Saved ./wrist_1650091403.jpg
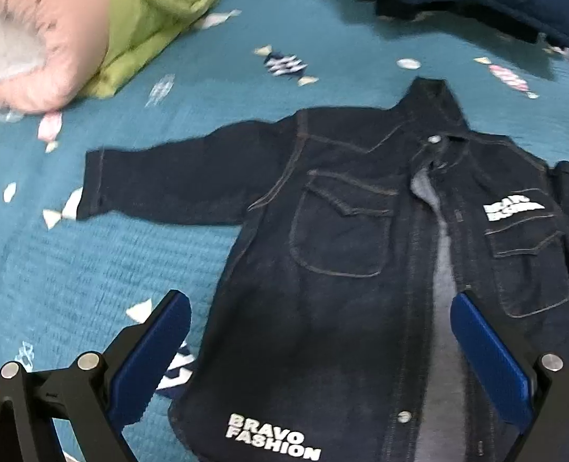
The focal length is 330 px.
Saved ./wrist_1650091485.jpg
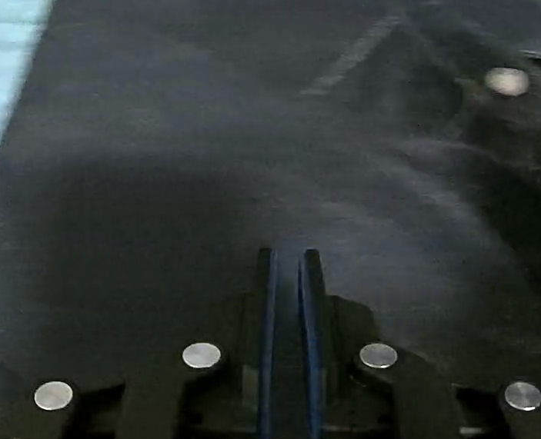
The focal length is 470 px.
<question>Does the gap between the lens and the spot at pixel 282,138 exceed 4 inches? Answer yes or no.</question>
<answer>yes</answer>
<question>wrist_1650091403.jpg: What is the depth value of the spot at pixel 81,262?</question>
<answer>approx. 15.8 inches</answer>
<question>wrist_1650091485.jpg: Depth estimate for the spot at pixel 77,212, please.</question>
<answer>approx. 6.8 inches</answer>
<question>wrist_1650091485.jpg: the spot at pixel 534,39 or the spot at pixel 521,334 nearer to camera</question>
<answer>the spot at pixel 521,334</answer>
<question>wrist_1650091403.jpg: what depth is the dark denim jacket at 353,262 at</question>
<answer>approx. 14.9 inches</answer>
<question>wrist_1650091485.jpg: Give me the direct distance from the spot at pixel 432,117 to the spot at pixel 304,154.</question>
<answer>approx. 2.4 inches</answer>
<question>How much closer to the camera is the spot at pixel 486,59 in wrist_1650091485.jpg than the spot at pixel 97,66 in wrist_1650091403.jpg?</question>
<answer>12.6 inches</answer>
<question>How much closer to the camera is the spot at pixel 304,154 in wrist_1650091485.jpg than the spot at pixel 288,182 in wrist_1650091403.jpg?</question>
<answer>9.4 inches</answer>
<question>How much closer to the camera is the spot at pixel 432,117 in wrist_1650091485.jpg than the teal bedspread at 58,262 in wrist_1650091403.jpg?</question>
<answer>7.9 inches</answer>
